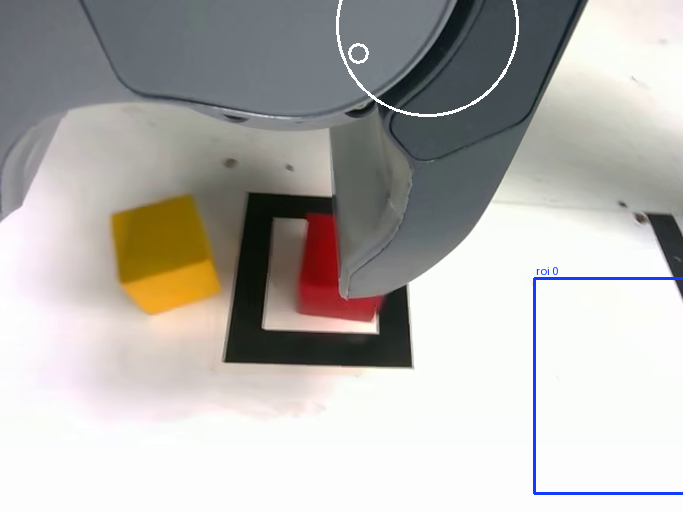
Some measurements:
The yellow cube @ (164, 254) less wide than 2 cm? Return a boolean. false
